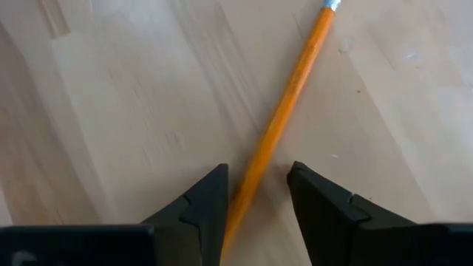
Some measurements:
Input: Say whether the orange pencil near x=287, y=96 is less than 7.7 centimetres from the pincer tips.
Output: yes
